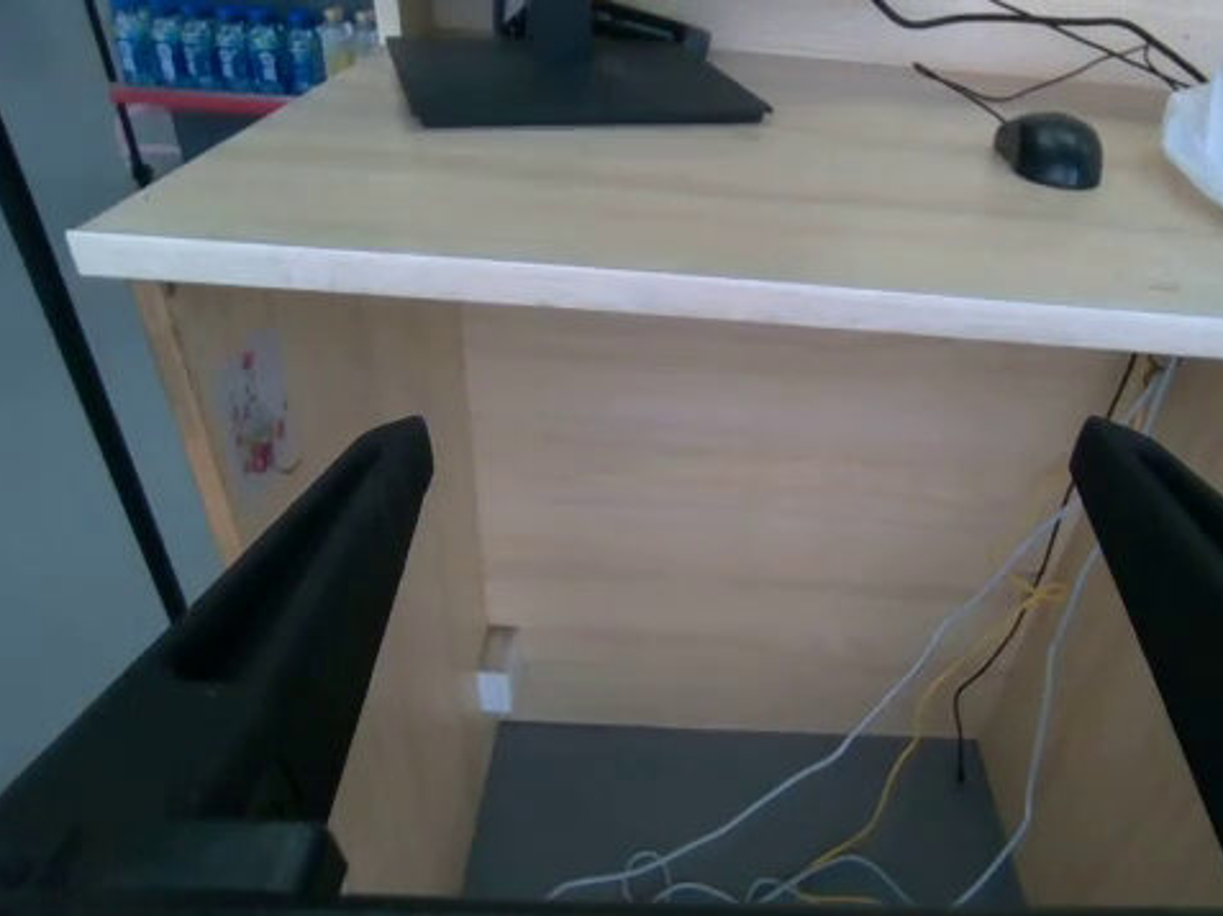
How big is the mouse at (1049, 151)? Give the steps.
Physical size ≈ 6.1 cm
Edges: (996, 151), (1101, 151)
Apparent size = 1101 - 996 = 105 px
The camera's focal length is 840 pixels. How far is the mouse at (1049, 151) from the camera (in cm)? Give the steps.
Distance from the camera = focal length * physical size / apparent size = 840 * 6.1 / 105 = 48.8 cm
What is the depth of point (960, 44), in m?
0.726
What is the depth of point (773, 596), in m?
1.117
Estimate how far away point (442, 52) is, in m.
0.559
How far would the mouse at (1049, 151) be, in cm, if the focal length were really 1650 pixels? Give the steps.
Distance from the camera = focal length * physical size / apparent size = 1650 * 6.1 / 105 = 95.9 cm
